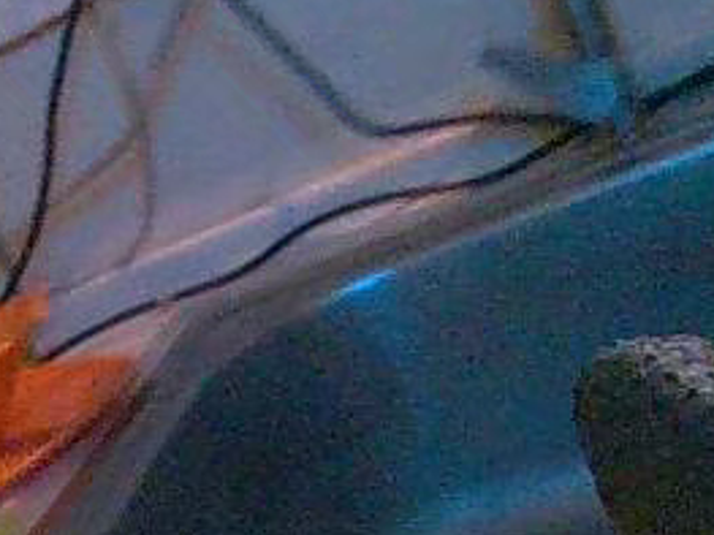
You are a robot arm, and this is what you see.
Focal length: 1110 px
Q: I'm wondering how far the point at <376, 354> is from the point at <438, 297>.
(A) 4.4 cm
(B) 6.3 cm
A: A
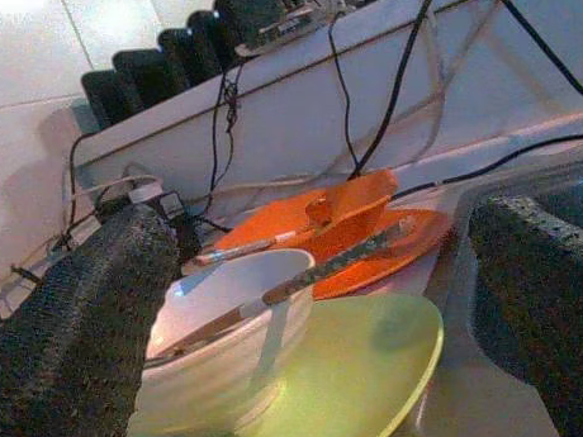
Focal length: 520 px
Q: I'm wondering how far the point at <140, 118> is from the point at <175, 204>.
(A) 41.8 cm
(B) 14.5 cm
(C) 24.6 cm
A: B
